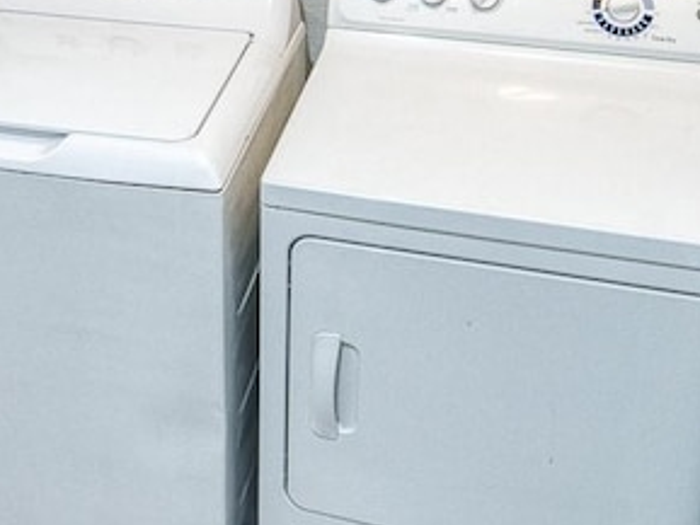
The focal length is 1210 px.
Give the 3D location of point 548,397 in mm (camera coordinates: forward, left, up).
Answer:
(1552, -253, -173)

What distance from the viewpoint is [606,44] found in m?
1.91

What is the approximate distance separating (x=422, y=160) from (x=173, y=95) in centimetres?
37

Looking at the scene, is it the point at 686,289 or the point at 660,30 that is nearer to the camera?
the point at 686,289

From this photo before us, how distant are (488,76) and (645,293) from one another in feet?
1.76

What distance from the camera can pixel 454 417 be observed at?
62.9 inches

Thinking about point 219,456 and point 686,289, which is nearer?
point 686,289

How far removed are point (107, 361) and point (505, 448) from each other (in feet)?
1.83

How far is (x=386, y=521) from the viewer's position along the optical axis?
170 centimetres

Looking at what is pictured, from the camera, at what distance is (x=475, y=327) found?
1.53 meters

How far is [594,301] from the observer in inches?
58.2

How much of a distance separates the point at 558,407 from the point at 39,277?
0.71 meters

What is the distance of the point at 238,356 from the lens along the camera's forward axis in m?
1.73

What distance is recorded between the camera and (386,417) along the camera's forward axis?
1.62 m

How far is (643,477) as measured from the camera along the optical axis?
5.16 feet

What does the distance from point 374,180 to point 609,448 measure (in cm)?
46

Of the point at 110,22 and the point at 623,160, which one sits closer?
the point at 623,160

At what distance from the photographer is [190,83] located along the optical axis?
5.64ft

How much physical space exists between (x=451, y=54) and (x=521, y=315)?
0.59 m

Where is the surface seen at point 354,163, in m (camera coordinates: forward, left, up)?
(1.57, -0.01, 0.13)

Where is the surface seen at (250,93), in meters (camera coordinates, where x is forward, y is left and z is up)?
(1.73, 0.14, 0.24)
